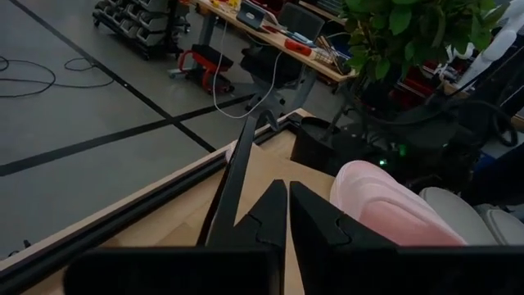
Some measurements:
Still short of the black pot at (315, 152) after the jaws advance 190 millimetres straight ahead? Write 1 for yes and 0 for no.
1
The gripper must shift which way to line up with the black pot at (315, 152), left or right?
right
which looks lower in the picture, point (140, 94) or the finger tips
the finger tips
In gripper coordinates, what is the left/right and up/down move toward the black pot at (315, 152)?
right: 79 millimetres and down: 107 millimetres
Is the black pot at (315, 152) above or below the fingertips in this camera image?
above
